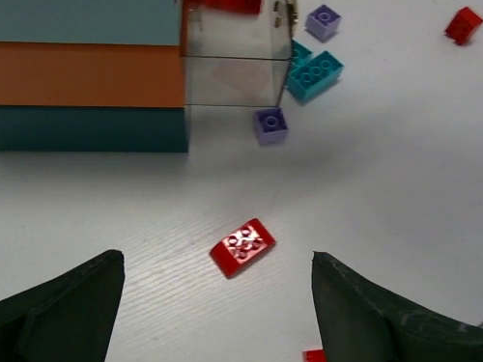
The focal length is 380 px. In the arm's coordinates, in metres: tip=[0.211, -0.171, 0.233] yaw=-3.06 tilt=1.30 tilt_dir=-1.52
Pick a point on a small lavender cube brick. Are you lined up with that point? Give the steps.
Small lavender cube brick: pixel (324, 20)
Spot straight below the gripper: (206, 331)
Gap right in the image ≈ 0.139 m
Gap up in the image ≈ 0.376 m
Image right, in the arm's axes = (cos(yaw), sin(yaw)) = (cos(-3.06), sin(-3.06)) = (-0.997, -0.082)
Image up, in the arm's axes = (-sin(yaw), cos(yaw)) = (0.082, -0.997)
Move = gap right × image right + gap up × image up = 0.139 × (-0.997, -0.082) + 0.376 × (0.082, -0.997) = (-0.108, -0.386) m
Target = tip + move = (0.211, -0.171) + (-0.108, -0.386) = (0.103, -0.557) m
Length of the move = √((-0.108)² + (-0.386)²) = 0.401 m
Lined up (within 0.02 m)? 0.401 ≥ 0.02, so no
